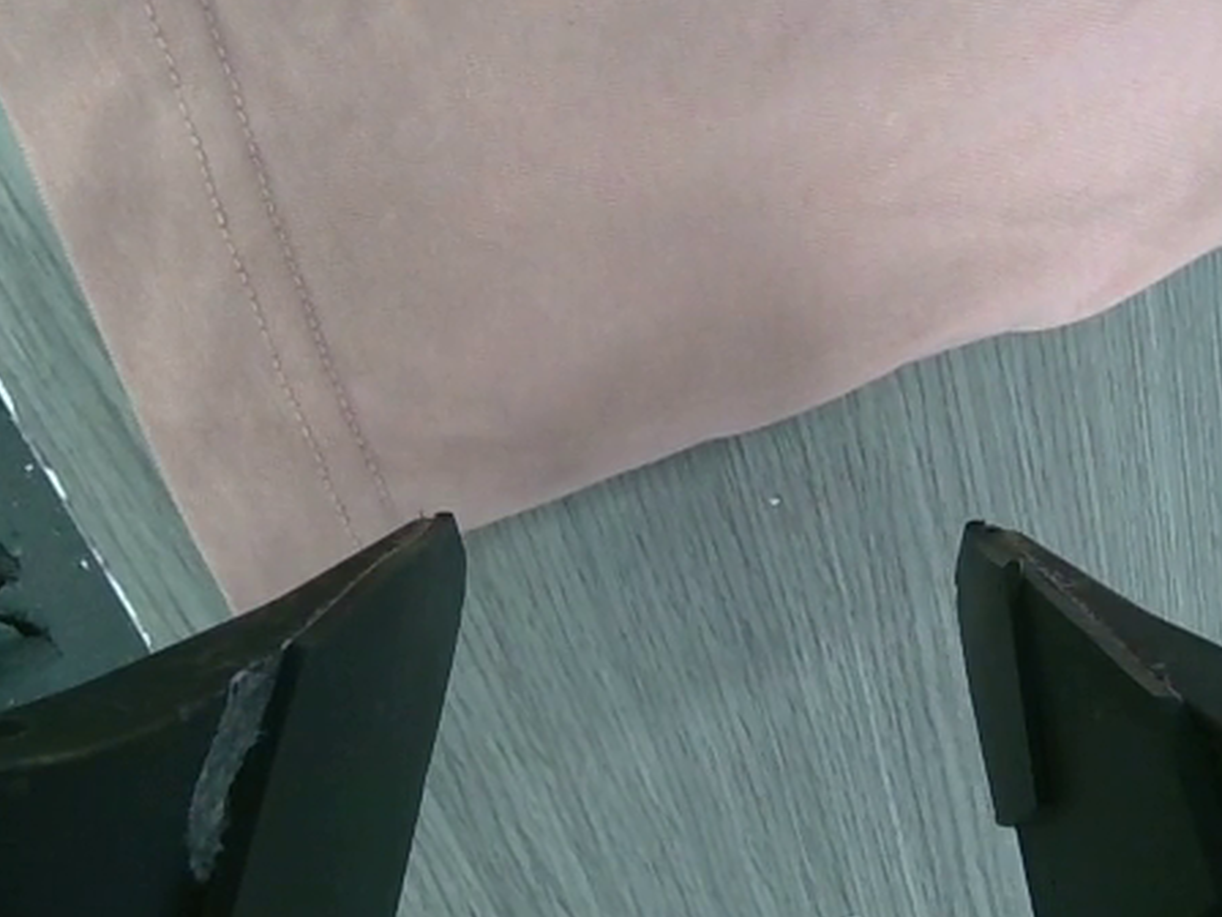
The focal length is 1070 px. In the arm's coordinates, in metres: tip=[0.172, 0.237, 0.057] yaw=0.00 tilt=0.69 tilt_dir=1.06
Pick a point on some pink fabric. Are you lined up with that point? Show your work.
Pink fabric: at (505, 137)
Where the gripper would land, going straight down: (632, 471)
Gap right in the image ≈ -0.020 m
Gap up in the image ≈ 0.055 m
Image right, in the arm's axes = (cos(yaw), sin(yaw)) = (cos(0.00), sin(0.00)) = (1.000, 0.000)
Image up, in the arm's axes = (-sin(yaw), cos(yaw)) = (0.000, 1.000)
Move = gap right * image right + gap up * image up = -0.020 * (1.000, 0.000) + 0.055 * (0.000, 1.000) = (-0.020, 0.055) m
Goal = tip + move = (0.172, 0.237) + (-0.020, 0.055) = (0.152, 0.292) m
Length of the move = sqrt((-0.020)^2 + 0.055^2) = 0.059 m
Lined up (within 0.02 m)? 0.059 >= 0.02, so no
